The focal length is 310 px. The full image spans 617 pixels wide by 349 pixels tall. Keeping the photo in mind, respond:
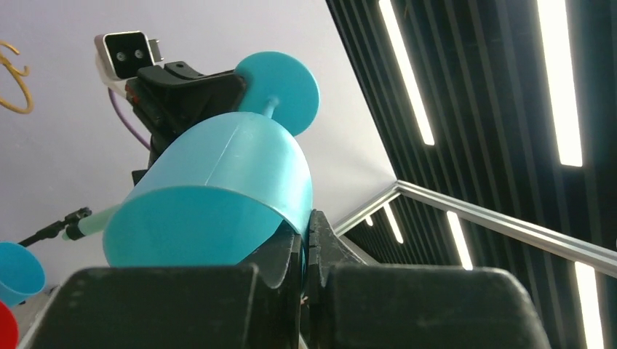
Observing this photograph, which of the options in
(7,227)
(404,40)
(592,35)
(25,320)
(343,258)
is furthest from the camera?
(404,40)

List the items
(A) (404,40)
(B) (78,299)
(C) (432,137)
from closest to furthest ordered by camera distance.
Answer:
(B) (78,299) → (A) (404,40) → (C) (432,137)

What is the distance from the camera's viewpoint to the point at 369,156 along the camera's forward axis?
3.275ft

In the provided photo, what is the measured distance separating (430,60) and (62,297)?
245.0 cm

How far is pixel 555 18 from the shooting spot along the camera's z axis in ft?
4.461

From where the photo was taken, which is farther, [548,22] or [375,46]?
[375,46]

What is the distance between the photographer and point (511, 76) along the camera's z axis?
1739 mm

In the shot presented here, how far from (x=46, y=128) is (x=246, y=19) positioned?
19.97 inches

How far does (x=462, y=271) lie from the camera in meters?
0.034

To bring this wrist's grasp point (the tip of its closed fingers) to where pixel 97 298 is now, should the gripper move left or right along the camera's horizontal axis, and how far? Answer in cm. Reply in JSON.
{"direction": "left", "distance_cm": 1.9}

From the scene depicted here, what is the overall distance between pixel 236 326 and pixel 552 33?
1876mm

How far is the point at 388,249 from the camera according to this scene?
14.438 feet

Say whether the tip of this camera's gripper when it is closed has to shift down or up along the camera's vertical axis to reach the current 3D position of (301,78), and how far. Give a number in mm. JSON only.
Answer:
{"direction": "up", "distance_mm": 93}

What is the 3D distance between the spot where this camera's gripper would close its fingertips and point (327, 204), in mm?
826

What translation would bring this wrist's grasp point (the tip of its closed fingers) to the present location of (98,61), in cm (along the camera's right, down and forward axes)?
(-20.1, -12.9, 15.3)

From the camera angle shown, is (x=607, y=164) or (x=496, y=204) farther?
(x=496, y=204)

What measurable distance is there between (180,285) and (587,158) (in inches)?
84.73

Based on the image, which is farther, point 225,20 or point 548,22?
point 548,22

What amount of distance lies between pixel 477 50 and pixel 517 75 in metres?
0.289

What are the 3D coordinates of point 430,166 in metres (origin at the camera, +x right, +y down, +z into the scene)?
(1.114, -0.077, 2.865)

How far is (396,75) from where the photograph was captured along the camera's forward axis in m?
2.563

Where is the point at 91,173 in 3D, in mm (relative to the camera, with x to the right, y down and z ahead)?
(-493, -4, 706)

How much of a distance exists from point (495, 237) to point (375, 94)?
1.640 meters

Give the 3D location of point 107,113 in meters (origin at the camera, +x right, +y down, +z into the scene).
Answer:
(-0.450, -0.138, 0.697)

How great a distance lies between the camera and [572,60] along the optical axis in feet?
4.642

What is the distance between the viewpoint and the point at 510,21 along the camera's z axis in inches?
61.84

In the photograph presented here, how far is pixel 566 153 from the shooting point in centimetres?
163.8
